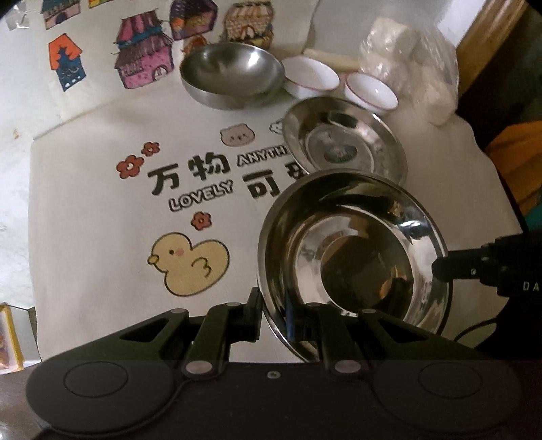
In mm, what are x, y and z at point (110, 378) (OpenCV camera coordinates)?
(-42, 38, 47)

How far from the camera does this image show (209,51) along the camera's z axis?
0.261 m

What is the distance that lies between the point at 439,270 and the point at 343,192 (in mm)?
105

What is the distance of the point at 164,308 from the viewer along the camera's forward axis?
0.651ft

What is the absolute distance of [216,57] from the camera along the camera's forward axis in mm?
266

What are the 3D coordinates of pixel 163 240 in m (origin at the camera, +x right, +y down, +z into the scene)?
(-0.103, 0.007, 0.220)

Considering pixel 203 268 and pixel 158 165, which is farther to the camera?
pixel 158 165

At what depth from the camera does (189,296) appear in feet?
0.679

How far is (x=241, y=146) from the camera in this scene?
0.274m

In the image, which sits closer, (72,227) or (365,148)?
(72,227)

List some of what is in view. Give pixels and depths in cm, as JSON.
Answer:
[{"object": "steel plate", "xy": [352, 250], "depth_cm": 20.6}, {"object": "printed tablecloth", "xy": [102, 203], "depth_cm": 21.9}]

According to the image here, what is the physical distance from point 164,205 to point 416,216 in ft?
0.781

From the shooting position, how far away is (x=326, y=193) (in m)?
0.198

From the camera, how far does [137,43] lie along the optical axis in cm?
21.3

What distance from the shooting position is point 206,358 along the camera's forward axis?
0.213ft

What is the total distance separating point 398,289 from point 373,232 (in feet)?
0.184

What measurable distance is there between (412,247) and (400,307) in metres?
0.055

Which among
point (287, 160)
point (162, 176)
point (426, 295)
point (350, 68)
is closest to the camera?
point (426, 295)
